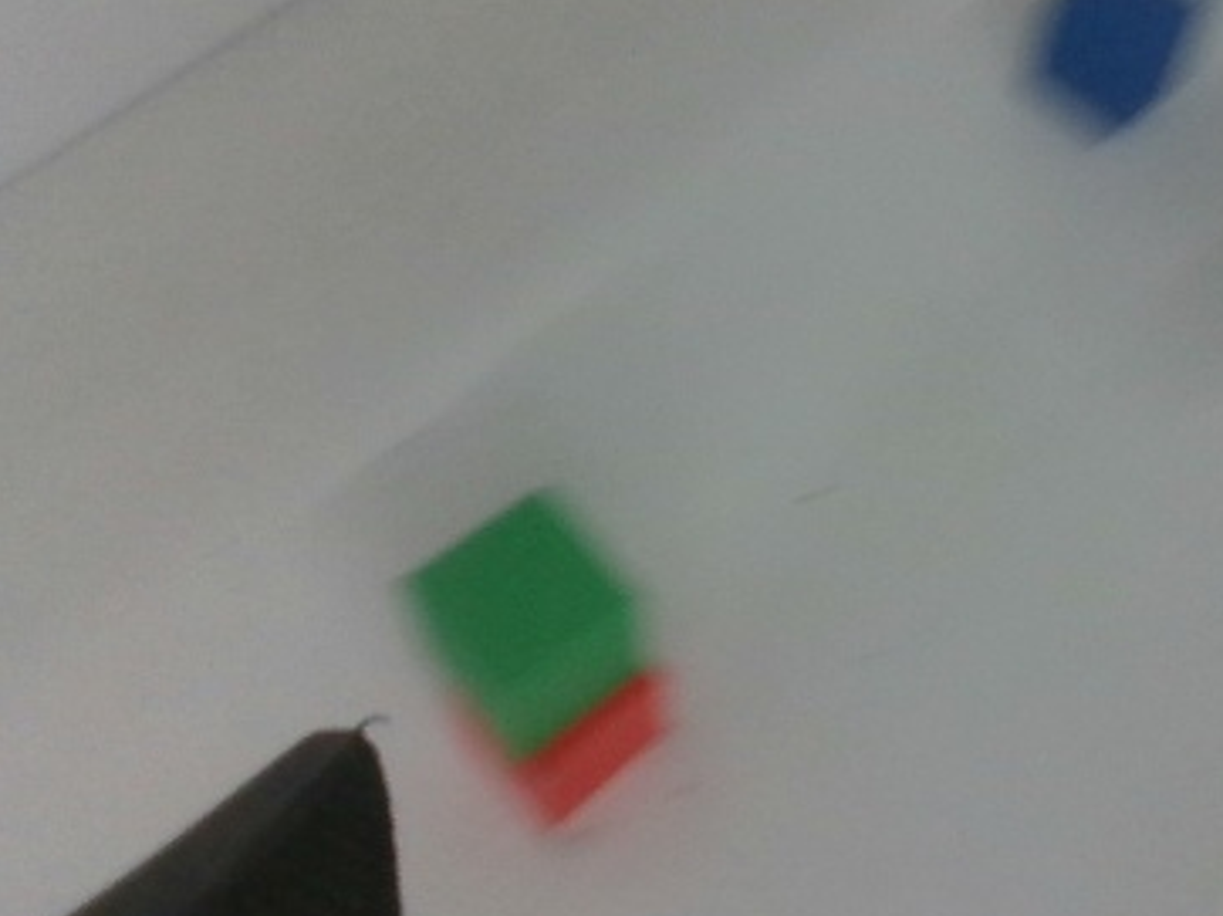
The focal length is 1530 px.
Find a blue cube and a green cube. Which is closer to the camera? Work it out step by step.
Blue cube: pixel (1113, 28), depth ≈ 63.8 cm
Green cube: pixel (528, 616), depth ≈ 42.8 cm
Comparison: 42.8 < 63.8
Closer: green cube
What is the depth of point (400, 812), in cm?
50.6
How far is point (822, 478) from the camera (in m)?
0.581
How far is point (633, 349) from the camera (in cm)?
60.9
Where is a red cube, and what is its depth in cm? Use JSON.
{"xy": [599, 745], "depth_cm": 48.2}
